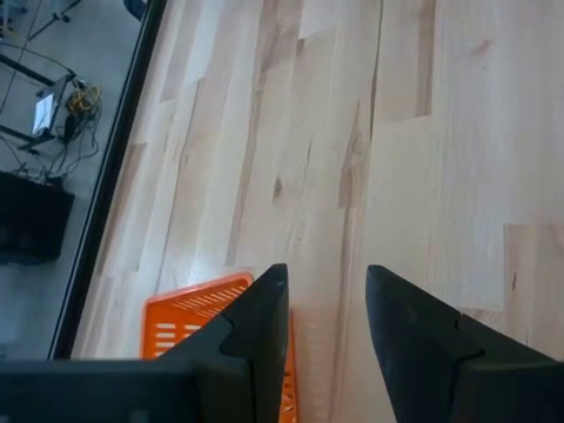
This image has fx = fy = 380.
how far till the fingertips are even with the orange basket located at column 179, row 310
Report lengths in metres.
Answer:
0.158 m.
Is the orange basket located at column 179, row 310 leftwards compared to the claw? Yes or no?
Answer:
Yes.
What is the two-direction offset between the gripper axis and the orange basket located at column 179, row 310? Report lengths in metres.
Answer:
Left: 0.101 m / down: 0.117 m.
